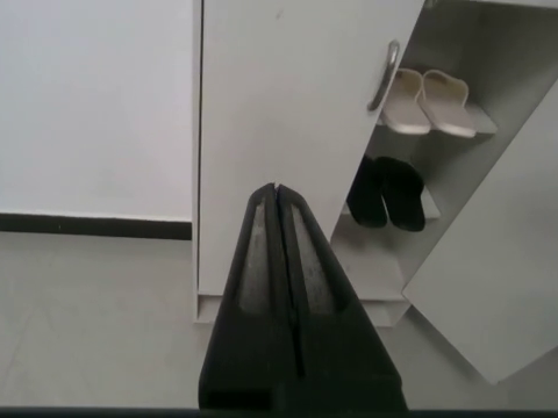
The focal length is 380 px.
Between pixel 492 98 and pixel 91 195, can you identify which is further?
pixel 91 195

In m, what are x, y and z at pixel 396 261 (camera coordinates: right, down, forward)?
(0.278, 0.126, 0.940)

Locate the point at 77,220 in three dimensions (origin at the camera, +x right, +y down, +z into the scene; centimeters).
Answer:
(-52.4, 2.8, 94.7)

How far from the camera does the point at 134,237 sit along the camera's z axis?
1.01 meters

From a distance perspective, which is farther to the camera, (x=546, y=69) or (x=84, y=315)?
(x=84, y=315)

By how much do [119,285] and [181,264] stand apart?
0.536ft

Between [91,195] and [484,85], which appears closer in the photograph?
[484,85]

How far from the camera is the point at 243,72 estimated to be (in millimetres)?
438

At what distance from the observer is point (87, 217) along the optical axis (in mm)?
946

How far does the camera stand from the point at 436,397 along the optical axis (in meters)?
0.88

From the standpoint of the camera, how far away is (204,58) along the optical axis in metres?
0.42

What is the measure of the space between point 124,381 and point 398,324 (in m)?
0.66

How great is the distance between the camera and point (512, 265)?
0.64 meters

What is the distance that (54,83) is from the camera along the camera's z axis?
0.70 m

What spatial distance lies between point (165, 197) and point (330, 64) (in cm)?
60.9

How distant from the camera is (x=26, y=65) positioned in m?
0.67

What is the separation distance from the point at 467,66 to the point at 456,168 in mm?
186

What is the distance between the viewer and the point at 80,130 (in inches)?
30.54

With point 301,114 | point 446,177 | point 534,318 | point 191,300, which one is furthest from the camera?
point 191,300

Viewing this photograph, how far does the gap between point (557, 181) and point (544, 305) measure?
20.0 centimetres

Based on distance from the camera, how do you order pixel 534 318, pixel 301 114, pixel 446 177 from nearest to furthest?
pixel 301 114
pixel 534 318
pixel 446 177

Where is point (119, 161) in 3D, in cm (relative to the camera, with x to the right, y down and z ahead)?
(-36.5, -10.7, 84.1)

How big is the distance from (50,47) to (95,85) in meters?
0.10
